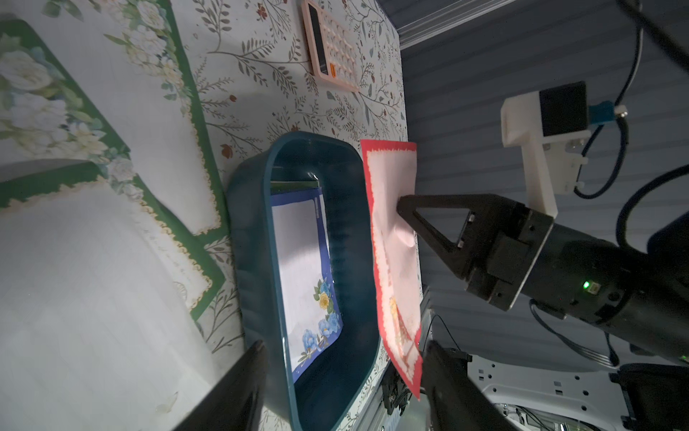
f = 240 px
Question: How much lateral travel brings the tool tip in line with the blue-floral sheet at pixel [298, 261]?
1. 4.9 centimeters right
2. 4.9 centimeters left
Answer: 2. 4.9 centimeters left

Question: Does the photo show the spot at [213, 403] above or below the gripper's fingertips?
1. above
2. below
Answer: 2. below

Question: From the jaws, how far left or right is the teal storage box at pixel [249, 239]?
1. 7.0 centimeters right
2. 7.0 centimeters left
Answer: 2. 7.0 centimeters left

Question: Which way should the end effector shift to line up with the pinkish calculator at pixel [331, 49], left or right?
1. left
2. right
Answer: 1. left

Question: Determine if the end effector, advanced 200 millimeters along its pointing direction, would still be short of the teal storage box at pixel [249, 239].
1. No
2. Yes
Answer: 1. No

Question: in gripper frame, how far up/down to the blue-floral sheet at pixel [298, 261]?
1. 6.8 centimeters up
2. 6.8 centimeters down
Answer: 2. 6.8 centimeters down

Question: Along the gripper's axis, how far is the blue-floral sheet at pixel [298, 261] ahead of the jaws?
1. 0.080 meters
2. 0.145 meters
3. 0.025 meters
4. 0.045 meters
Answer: 2. 0.145 meters

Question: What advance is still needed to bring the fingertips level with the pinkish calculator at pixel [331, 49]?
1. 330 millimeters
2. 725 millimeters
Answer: 1. 330 millimeters

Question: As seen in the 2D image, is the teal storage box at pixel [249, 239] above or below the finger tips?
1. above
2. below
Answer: 1. above

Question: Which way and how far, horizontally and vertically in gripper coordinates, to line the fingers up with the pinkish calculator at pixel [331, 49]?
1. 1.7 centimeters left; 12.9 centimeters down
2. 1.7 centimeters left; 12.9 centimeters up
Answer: 2. 1.7 centimeters left; 12.9 centimeters up

